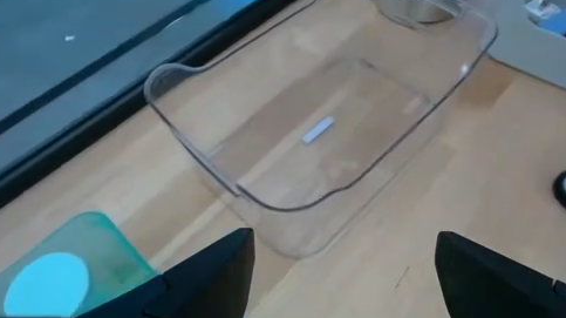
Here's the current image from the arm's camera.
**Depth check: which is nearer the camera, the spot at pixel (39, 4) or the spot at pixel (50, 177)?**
the spot at pixel (50, 177)

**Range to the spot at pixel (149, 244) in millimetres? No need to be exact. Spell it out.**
three hundred thirty millimetres

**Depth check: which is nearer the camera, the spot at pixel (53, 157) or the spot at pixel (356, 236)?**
the spot at pixel (356, 236)

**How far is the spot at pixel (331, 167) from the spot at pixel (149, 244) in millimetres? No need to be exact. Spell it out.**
one hundred seventy-seven millimetres

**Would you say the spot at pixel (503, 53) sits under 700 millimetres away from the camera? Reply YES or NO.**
YES

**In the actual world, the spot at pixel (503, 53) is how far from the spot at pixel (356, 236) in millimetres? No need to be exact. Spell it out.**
two hundred eighty-two millimetres

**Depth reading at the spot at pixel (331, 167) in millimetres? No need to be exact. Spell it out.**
three hundred sixty-two millimetres

